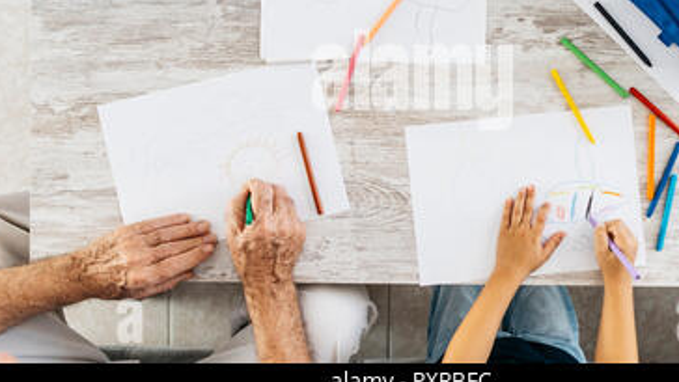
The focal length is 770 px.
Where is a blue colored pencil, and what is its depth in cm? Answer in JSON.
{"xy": [665, 179], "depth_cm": 100.8}
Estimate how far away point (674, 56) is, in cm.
100.2
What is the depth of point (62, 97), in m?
1.02
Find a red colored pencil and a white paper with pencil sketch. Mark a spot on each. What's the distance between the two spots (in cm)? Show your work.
Red colored pencil: pixel (310, 174), depth ≈ 101.6 cm
White paper with pencil sketch: pixel (222, 144), depth ≈ 101.9 cm
Difference across the image ≈ 12.4 cm
Depth difference = 101.9 - 101.6 = 0.3 cm
Total distance = √(difference across the image² + depth difference²) = √(12.4² + 0.3²) = 12.4 cm
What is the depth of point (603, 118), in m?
1.01
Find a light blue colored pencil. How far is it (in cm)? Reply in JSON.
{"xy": [666, 213], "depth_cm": 100.1}
